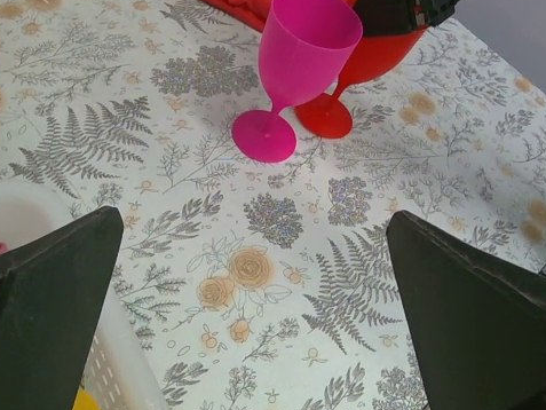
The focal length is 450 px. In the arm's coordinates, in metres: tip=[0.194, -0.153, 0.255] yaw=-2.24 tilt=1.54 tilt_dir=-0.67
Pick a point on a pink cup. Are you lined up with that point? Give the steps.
Pink cup: pixel (305, 73)
Spot straight below the gripper: (173, 379)
Offset right in the picture ~ 0.071 m
Offset up in the picture ~ 0.214 m
Picture right, in the arm's axes = (cos(yaw), sin(yaw)) = (cos(-2.24), sin(-2.24)) = (-0.620, -0.784)
Picture up, in the arm's axes = (-sin(yaw), cos(yaw)) = (0.784, -0.620)
Move = offset right * picture right + offset up * picture up = 0.071 * (-0.620, -0.784) + 0.214 * (0.784, -0.620) = (0.124, -0.188) m
Goal = tip + move = (0.194, -0.153) + (0.124, -0.188) = (0.318, -0.341) m
Length of the move = sqrt(0.124**2 + (-0.188)**2) = 0.225 m
Lined up (within 0.02 m)? 0.225 >= 0.02, so no
